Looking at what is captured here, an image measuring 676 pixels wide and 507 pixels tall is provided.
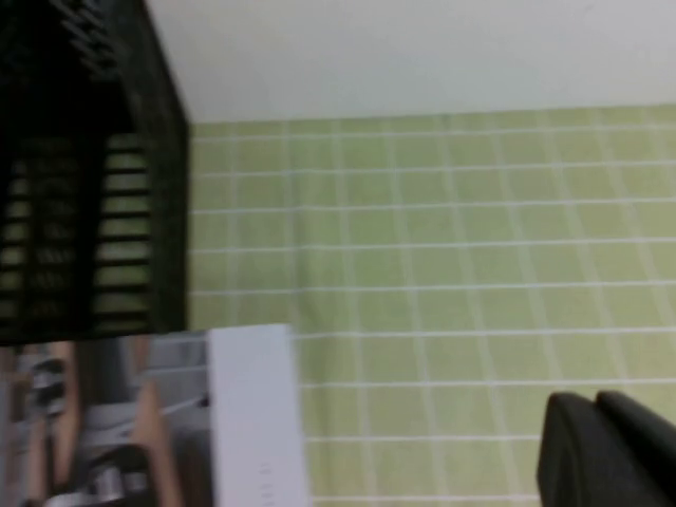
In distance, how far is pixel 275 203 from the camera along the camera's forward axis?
560mm

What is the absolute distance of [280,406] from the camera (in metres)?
0.35

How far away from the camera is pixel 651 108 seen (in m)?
0.62

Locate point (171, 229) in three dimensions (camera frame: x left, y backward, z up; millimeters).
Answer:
(116, -469, 23)

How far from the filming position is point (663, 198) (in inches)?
22.34

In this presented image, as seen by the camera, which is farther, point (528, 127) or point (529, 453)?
point (528, 127)

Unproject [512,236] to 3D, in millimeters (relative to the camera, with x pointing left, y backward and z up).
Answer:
(-156, -545, 22)

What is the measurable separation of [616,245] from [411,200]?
175 mm

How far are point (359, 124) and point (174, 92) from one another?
172mm

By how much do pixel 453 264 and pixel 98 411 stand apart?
30.1cm

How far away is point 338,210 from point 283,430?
252 millimetres

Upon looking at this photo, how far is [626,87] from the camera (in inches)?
23.37

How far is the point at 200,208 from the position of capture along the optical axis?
55.7 cm

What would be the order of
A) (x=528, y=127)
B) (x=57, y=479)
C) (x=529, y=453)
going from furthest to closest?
(x=528, y=127)
(x=529, y=453)
(x=57, y=479)

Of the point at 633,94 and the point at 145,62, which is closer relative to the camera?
the point at 145,62

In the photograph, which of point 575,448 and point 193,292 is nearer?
point 575,448

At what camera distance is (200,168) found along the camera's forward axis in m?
0.58

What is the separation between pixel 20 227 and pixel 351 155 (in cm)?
29.0

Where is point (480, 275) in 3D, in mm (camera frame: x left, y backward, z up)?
(-124, -526, -11)

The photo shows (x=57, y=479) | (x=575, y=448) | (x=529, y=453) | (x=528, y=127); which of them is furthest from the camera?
(x=528, y=127)

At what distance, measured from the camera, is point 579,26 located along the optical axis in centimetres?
52.5

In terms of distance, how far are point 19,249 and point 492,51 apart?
42.6 centimetres

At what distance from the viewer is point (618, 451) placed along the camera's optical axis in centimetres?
9.0
